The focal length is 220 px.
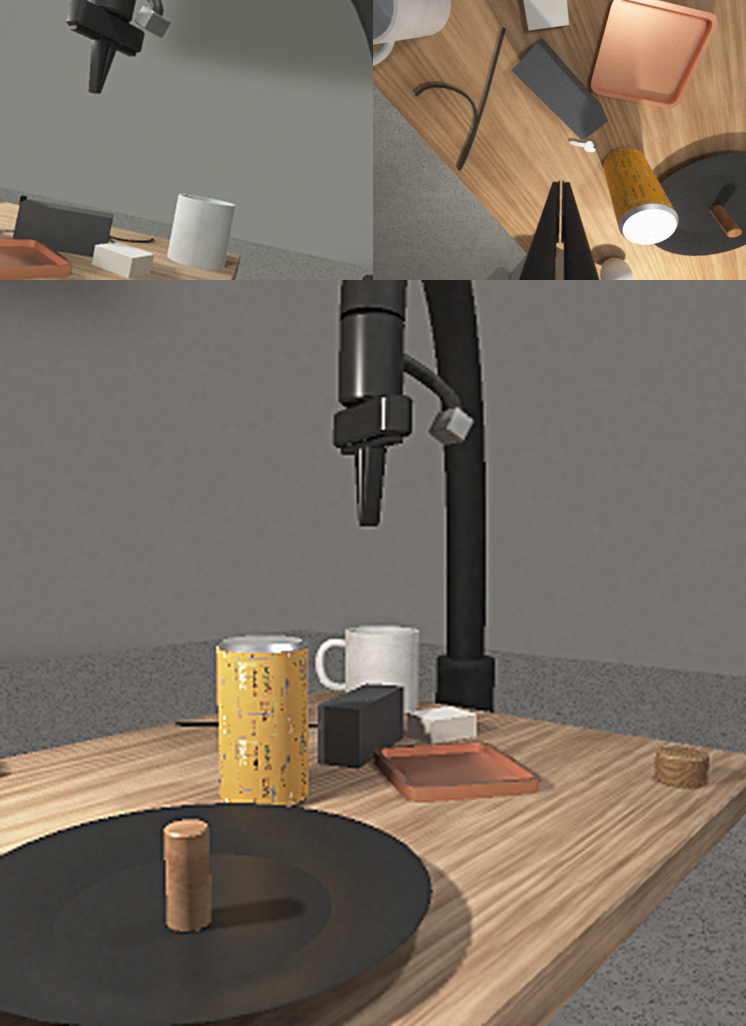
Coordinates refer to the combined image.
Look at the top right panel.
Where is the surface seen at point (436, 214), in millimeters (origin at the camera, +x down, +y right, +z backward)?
(434, -724, -1294)

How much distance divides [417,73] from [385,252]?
5.814 ft

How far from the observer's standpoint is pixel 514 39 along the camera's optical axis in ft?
0.869

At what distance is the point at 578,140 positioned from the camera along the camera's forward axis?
1.091 feet

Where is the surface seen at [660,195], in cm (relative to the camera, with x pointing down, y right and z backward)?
(6.2, 11.3, -24.7)

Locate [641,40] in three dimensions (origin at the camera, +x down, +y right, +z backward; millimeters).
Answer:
(-118, 97, -260)

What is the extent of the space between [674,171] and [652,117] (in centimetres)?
11.0

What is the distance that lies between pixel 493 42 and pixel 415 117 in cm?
16.3

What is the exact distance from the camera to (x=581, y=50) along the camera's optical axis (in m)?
0.270

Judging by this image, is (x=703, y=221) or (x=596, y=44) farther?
(x=703, y=221)

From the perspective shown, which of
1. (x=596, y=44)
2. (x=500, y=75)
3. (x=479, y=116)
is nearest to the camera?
(x=596, y=44)

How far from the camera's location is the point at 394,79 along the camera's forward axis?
0.291 metres

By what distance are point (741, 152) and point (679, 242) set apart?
0.700ft

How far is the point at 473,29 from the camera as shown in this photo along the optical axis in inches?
10.25

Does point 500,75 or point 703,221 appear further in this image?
point 703,221

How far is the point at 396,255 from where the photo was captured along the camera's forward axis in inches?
59.23

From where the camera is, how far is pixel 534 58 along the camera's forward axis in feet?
0.738

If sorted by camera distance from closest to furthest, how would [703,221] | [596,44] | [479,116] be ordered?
1. [596,44]
2. [479,116]
3. [703,221]

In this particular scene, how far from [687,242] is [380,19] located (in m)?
0.584

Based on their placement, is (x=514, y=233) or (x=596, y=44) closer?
(x=596, y=44)

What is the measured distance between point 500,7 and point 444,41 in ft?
0.269

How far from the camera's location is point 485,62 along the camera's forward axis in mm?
279

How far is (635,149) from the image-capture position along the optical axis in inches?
13.05
